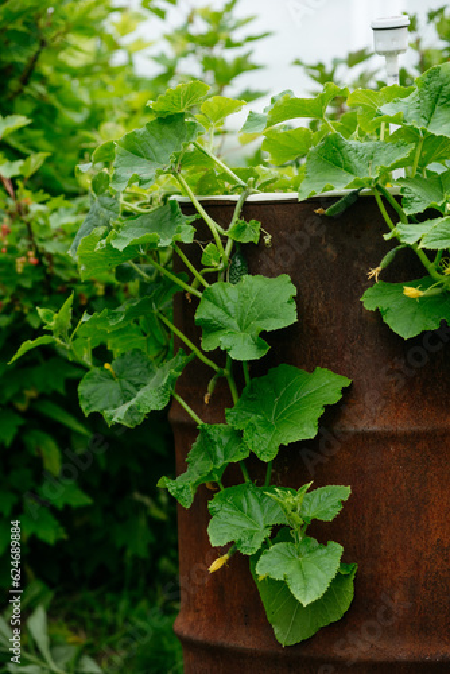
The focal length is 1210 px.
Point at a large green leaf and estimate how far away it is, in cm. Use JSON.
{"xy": [284, 407], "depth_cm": 153.3}
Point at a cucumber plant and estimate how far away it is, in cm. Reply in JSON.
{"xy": [229, 328], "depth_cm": 152.7}
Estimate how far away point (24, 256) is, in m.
2.001
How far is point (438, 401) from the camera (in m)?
1.532
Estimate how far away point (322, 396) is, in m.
1.518
